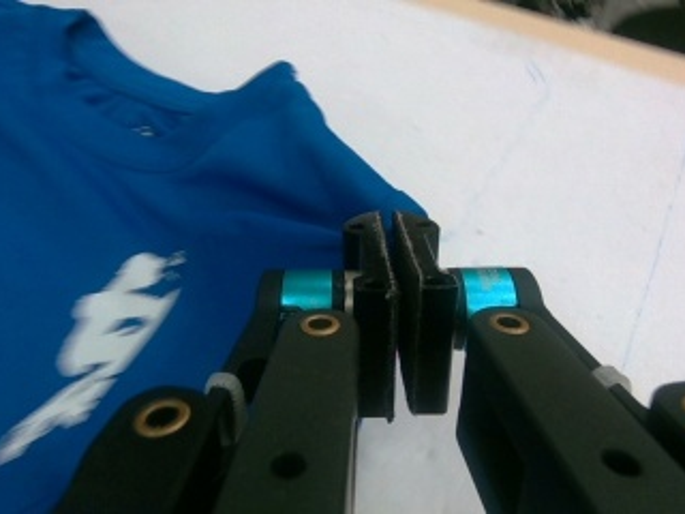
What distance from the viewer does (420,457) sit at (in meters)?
0.135

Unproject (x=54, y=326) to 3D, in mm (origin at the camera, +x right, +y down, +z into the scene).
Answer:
(-98, 24, 156)

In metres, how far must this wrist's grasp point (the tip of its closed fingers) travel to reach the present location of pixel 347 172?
0.067

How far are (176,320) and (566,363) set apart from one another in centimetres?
12.6

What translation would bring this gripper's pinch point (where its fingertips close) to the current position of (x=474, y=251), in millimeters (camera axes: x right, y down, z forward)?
(43, -9, 70)

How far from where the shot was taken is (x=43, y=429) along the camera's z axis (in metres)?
0.135

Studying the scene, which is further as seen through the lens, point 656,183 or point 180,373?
point 656,183

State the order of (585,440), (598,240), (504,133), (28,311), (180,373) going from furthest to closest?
1. (504,133)
2. (598,240)
3. (28,311)
4. (180,373)
5. (585,440)

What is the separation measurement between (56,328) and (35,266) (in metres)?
0.031

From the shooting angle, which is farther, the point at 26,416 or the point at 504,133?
the point at 504,133

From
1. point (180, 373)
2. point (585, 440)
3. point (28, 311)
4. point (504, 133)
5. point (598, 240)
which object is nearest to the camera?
point (585, 440)

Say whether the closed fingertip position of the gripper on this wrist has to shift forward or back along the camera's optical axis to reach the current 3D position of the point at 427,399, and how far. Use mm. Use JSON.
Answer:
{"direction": "back", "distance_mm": 23}

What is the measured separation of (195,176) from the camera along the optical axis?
0.183 m

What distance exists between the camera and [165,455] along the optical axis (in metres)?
0.051

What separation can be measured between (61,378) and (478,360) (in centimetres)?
13.4

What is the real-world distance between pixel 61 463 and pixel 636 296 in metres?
0.197

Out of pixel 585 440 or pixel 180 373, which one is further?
pixel 180 373

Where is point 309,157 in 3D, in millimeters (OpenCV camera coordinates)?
(-12, -37, 172)

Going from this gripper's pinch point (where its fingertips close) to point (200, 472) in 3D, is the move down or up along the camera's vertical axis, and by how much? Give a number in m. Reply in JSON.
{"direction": "down", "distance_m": 0.018}

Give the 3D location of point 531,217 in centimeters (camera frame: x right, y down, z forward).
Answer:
(7.9, -1.7, 19.4)

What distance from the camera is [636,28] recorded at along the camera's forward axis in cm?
78.1

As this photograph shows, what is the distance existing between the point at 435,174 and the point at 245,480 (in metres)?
0.181

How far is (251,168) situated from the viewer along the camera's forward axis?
17.4 cm

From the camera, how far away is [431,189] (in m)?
0.203

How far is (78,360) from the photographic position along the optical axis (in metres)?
0.149

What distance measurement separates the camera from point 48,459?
0.428 ft

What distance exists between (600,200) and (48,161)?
238mm
